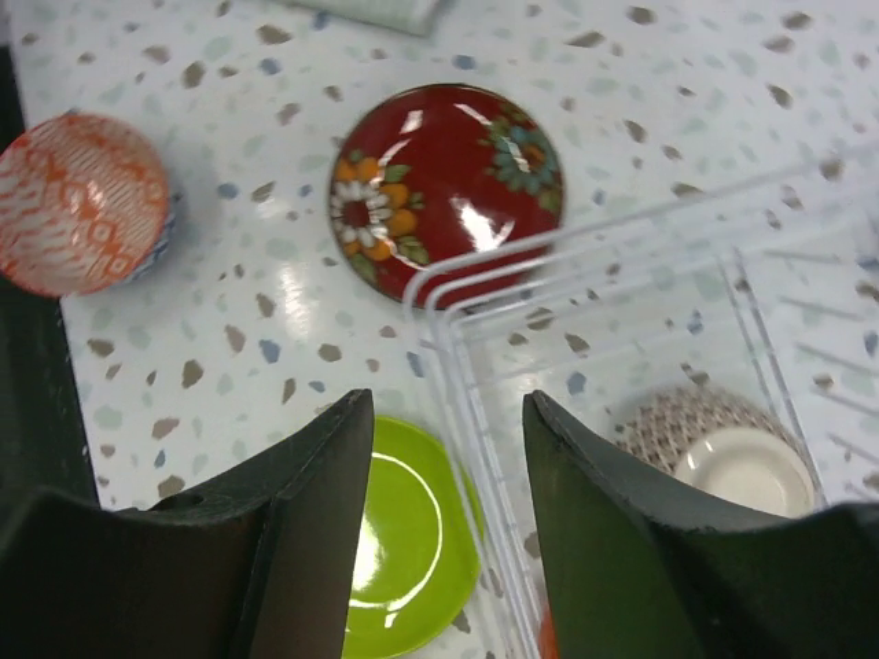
[request] Which is the farther of the dish rack at pixel (739, 288) and the orange-and-white patterned bowl at pixel (87, 213) from the gripper's fingertips?
[reply] The orange-and-white patterned bowl
[request] Does the orange-and-white patterned bowl at pixel (87, 213) appear to the left or to the right of the red plate at pixel (447, 172) in the frame?
[reply] Left
[request] To reach the red plate at pixel (447, 172), which vertical direction in the picture must the dish rack at pixel (739, 288) travel?
[reply] Up
